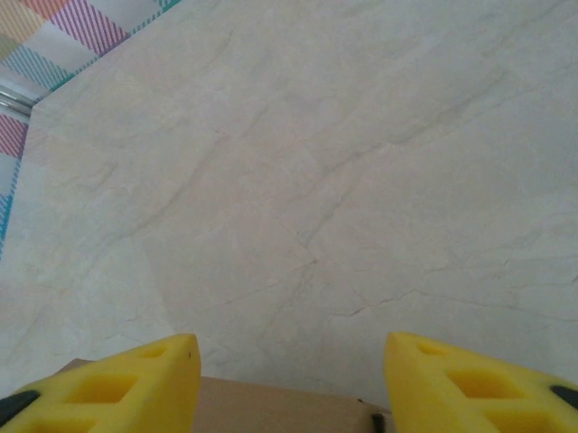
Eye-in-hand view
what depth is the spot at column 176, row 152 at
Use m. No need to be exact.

0.44 m

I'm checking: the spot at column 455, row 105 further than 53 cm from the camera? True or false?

false

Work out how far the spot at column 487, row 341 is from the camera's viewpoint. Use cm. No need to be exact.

22 cm

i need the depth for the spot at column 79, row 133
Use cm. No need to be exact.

59 cm

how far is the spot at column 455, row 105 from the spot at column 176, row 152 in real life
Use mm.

313 mm

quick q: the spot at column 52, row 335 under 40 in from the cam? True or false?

true

